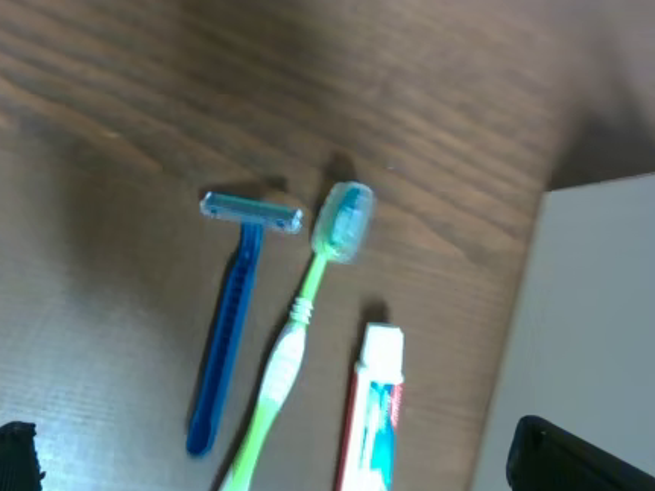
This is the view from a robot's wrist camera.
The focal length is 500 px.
Along the approach vector, what's the offset from the TCP to the blue razor at [257, 216] in cm? A rough figure will do. Format: JSON
Answer: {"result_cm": 13}
For a student exercise: find the displacement, in the gripper frame, from the fingertips to the toothbrush at [345, 212]. Use cm. A rough figure will do. Format: JSON Use signs: + is right and down and forward.
Answer: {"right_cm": 4, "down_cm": 0, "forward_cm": 13}
